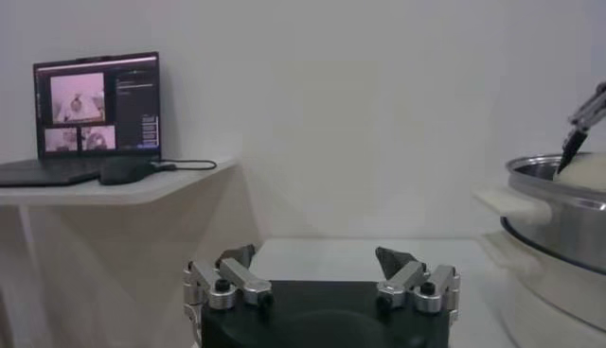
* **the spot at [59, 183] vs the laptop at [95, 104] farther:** laptop at [95, 104]
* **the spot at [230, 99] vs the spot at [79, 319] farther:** spot at [79, 319]
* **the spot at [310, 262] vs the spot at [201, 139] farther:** spot at [201, 139]
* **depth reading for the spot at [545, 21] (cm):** 62
